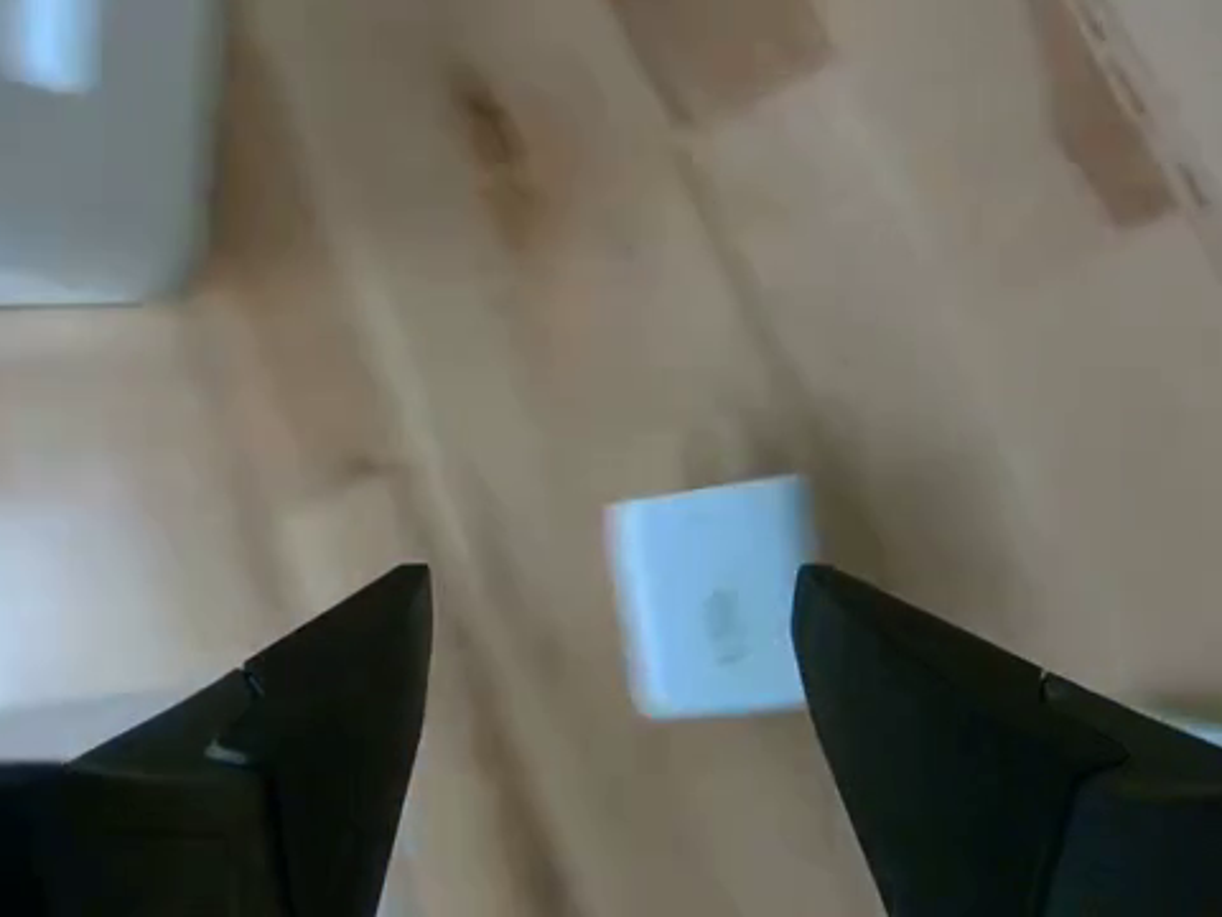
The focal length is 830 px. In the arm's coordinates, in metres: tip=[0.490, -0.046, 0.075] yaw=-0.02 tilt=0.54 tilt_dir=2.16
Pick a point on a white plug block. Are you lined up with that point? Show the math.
White plug block: at (711, 548)
Going straight down, the gripper lands at: (701, 585)
Error right in the picture: about 0.002 m
Error up in the picture: about 0.008 m
Picture right, in the arm's axes = (cos(yaw), sin(yaw)) = (cos(-0.02), sin(-0.02)) = (1.000, -0.020)
Picture up, in the arm's axes = (-sin(yaw), cos(yaw)) = (0.020, 1.000)
Move = error right * picture right + error up * picture up = 0.002 * (1.000, -0.020) + 0.008 * (0.020, 1.000) = (0.002, 0.008) m
New position = tip + move = (0.490, -0.046) + (0.002, 0.008) = (0.492, -0.038) m
Length of the move = sqrt(0.002^2 + 0.008^2) = 0.008 m
Lined up (within 0.02 m)? 0.008 < 0.02, so yes
